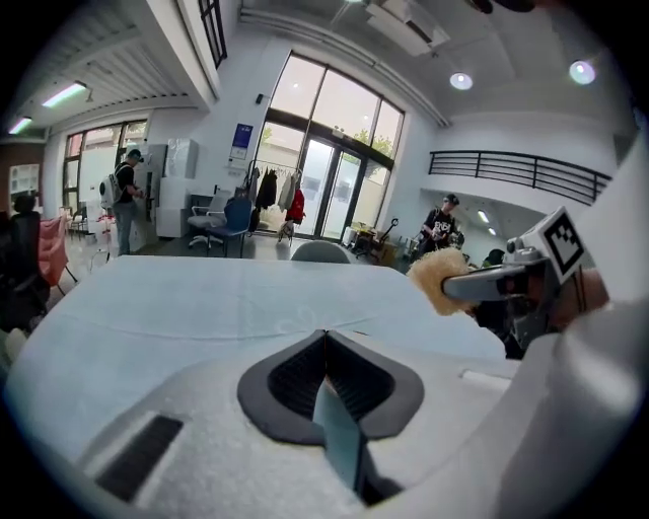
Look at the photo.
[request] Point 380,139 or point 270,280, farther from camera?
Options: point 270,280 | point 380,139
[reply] point 380,139
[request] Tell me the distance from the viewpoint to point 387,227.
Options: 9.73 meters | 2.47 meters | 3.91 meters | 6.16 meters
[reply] 3.91 meters
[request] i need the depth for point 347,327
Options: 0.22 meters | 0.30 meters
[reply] 0.30 meters
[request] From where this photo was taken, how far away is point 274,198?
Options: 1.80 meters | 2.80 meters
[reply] 2.80 meters
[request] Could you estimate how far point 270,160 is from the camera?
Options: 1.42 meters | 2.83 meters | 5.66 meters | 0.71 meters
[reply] 2.83 meters
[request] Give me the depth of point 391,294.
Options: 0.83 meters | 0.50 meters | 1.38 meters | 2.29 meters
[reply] 0.50 meters
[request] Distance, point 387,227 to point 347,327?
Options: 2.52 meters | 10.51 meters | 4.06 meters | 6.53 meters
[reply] 4.06 meters
